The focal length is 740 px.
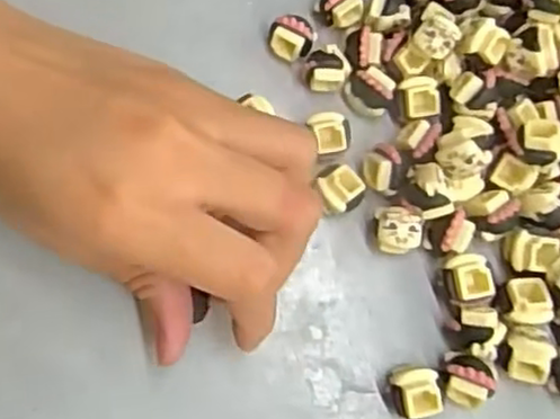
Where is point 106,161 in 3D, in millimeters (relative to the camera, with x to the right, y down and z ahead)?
(-46, -13, 193)

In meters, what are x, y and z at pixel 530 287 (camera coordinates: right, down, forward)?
(0.079, 0.024, 0.257)

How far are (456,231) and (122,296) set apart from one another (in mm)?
111

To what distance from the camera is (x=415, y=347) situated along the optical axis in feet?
0.847

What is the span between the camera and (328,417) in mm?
252

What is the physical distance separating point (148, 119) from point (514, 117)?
5.08 inches

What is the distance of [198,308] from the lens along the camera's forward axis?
243mm

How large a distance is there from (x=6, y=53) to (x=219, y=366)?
120mm

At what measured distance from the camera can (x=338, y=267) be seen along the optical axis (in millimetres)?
259

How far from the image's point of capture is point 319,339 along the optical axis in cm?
25.6

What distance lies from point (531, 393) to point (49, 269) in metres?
0.162

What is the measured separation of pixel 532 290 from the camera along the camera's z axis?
0.842 ft

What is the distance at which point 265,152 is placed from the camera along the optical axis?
0.217m

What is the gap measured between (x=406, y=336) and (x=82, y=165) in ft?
0.409

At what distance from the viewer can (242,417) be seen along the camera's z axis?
0.248 meters

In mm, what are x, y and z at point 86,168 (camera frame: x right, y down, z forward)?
(-51, -11, 192)

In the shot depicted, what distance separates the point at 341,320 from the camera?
0.258 m
